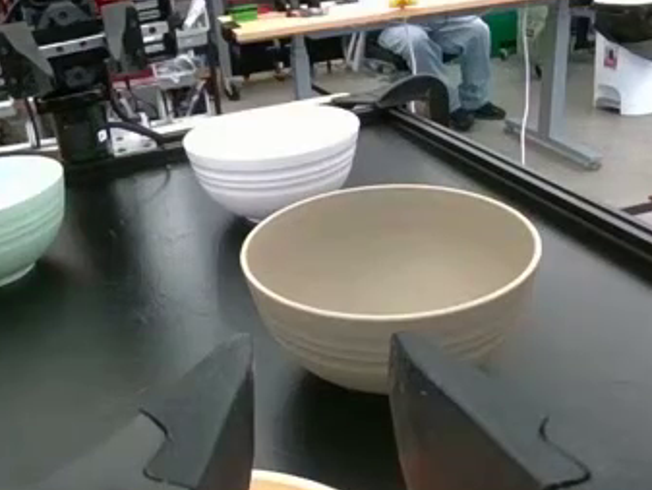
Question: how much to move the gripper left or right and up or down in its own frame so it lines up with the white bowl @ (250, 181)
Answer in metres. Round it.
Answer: Shift 0.02 m left and 0.07 m down.

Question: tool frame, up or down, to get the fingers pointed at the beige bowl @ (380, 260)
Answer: Move the gripper down.

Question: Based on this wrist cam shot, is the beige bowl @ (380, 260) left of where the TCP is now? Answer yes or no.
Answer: no

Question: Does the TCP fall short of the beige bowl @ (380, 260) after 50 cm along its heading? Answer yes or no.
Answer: no

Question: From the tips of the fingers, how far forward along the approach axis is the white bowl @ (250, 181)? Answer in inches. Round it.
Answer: The white bowl @ (250, 181) is 15 in ahead.

